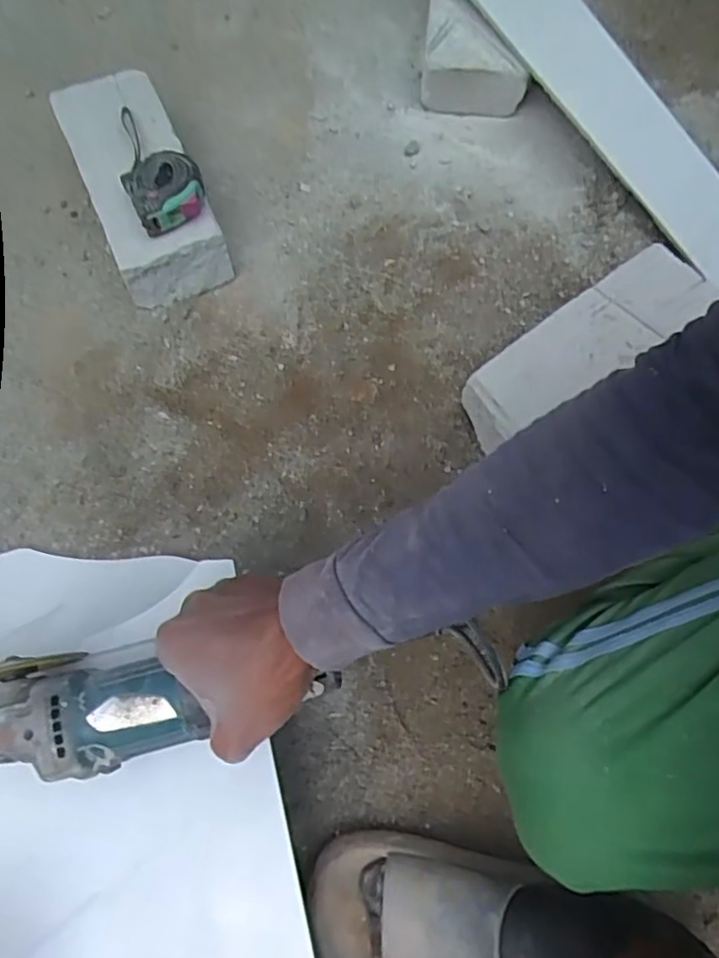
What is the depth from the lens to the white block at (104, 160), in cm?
68.5
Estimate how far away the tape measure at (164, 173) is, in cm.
63.6
